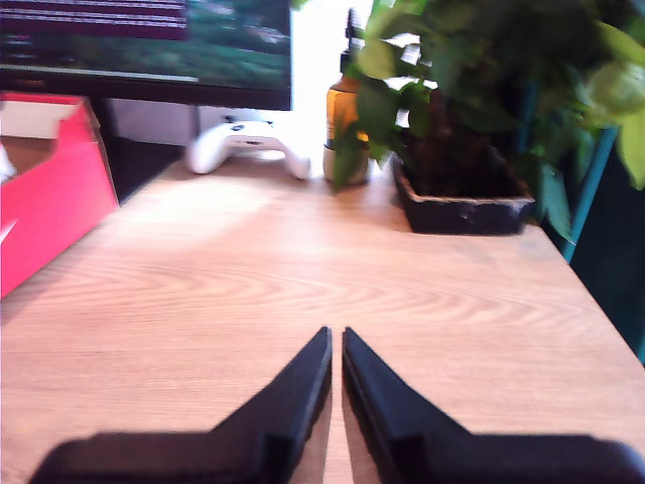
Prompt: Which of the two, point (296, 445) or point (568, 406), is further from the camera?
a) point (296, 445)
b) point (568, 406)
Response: b

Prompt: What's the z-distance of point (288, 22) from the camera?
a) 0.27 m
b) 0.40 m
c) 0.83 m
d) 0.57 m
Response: b

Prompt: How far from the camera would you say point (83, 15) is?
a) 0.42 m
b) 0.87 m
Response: a

